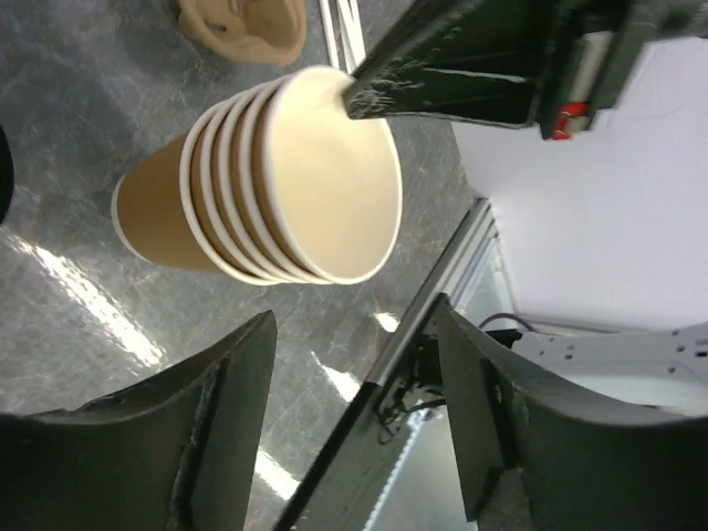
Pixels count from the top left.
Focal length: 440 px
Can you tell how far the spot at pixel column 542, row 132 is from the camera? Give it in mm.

175 mm

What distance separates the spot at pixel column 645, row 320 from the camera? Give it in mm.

731 mm

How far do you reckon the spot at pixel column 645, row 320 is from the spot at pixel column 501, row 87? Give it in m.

0.723 m

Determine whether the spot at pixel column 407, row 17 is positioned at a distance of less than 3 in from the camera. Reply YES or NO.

NO

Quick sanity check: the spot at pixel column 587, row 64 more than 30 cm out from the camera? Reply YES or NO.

NO

